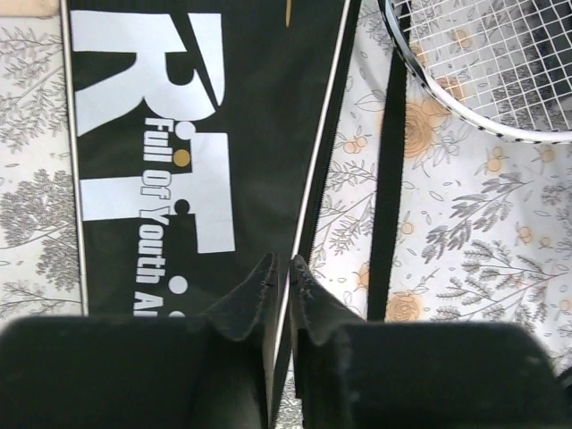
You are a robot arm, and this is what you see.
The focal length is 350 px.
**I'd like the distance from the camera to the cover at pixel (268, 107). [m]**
0.249

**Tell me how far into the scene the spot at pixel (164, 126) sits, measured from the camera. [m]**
0.241

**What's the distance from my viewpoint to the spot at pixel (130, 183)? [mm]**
239

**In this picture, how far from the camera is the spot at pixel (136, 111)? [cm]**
24.0

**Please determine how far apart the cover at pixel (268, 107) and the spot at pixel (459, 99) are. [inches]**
6.1

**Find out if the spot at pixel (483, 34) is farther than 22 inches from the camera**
no

